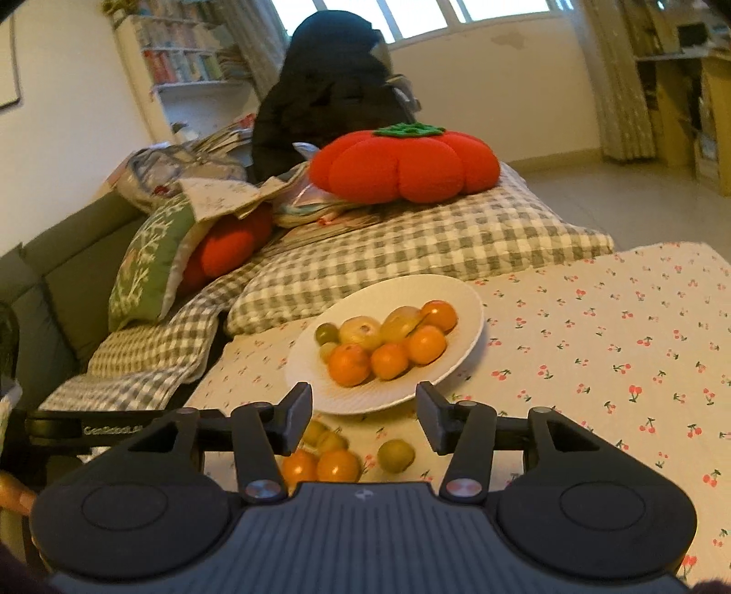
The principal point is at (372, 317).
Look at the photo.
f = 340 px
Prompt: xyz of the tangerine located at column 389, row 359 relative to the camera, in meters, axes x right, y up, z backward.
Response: [0.025, -0.045, -0.311]

